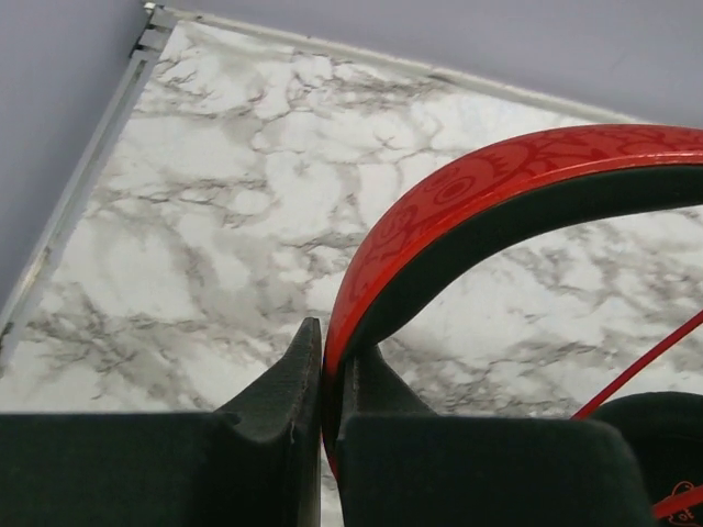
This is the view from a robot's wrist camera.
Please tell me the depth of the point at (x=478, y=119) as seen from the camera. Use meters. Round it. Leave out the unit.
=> 0.49
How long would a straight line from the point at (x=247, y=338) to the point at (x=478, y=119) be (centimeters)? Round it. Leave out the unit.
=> 32
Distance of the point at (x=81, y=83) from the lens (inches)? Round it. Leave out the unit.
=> 20
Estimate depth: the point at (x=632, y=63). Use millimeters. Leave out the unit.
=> 433
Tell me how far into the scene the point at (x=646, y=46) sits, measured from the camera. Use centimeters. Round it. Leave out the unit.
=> 41
